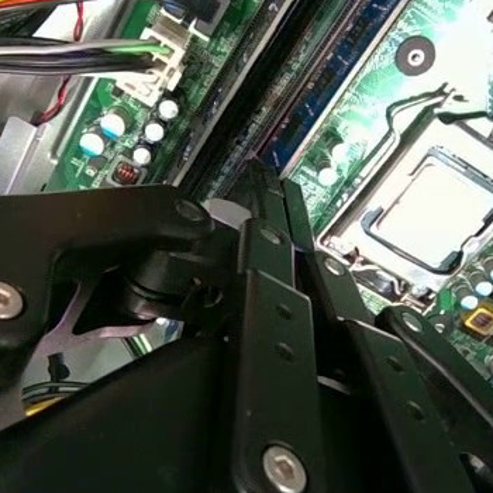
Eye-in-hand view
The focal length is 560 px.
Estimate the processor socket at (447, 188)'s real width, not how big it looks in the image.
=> 0.056 m
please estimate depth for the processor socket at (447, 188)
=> 0.185 m
